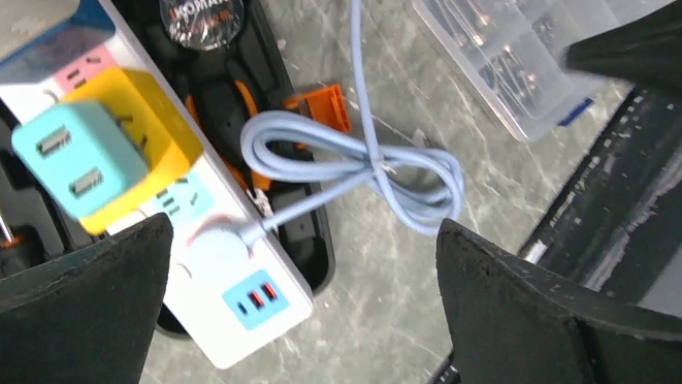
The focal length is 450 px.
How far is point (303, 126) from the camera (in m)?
0.288
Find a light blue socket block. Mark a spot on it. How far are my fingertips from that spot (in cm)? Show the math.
Where the fingertips would meet: pixel (303, 225), depth ≈ 14.9 cm
Light blue socket block: pixel (99, 149), depth ≈ 16.1 cm
Forward = object depth − fingertip depth = 16.1 − 14.9 = 1.2 cm
Right of the fingertips ≈ -7.5 cm
Down from the fingertips ≈ -2.6 cm
Distance = √(forward² + right² + down²) = √(1.2² + (-7.5)² + (-2.6)²) = 8.0 cm
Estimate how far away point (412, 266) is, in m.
0.368
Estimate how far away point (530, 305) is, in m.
0.082
